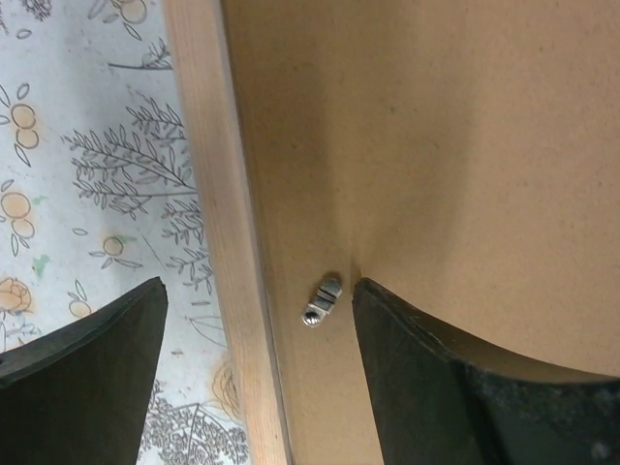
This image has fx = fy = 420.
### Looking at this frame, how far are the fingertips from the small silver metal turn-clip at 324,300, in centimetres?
3cm

